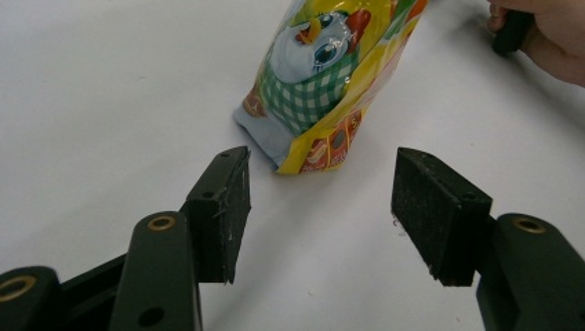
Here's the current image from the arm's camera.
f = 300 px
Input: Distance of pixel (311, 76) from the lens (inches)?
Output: 4.7 in
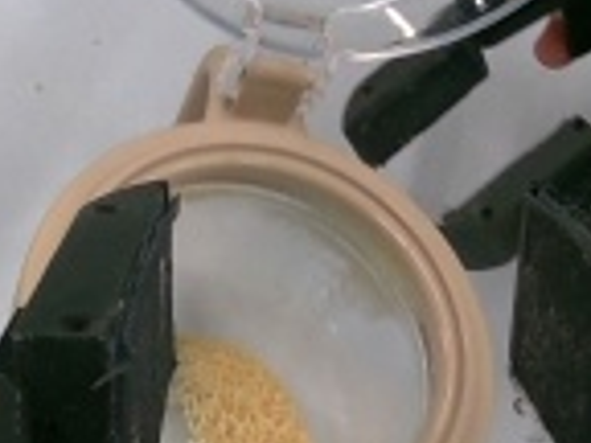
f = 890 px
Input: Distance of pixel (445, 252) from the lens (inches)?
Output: 6.3 in
